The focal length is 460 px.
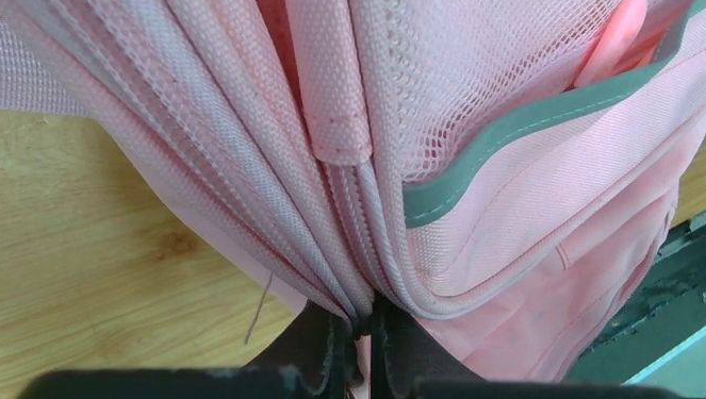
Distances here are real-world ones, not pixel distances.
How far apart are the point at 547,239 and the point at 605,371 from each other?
26.7cm

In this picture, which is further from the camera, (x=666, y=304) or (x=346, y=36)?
(x=666, y=304)

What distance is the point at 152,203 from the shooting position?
18.0 centimetres

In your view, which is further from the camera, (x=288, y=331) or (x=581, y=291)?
(x=581, y=291)

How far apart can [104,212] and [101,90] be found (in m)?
0.113

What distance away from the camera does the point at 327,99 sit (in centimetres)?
7.8

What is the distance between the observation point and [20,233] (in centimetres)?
16.3

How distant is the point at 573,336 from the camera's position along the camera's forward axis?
0.214 metres

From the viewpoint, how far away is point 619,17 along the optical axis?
135mm

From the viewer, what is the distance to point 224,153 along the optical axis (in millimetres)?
79

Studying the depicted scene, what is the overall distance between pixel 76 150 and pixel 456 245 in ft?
0.447

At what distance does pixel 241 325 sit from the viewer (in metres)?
0.208

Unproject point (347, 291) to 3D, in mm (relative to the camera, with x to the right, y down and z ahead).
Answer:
(-1, 20, 101)

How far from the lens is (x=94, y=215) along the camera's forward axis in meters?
0.172

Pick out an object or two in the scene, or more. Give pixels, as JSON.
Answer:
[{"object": "mesh side pocket", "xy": [501, 92]}]

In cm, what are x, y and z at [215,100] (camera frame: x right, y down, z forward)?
(-2.2, -1.6, 7.4)

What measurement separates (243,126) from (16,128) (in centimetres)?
12.2

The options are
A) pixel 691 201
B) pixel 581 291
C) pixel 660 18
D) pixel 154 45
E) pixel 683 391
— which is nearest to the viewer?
pixel 154 45
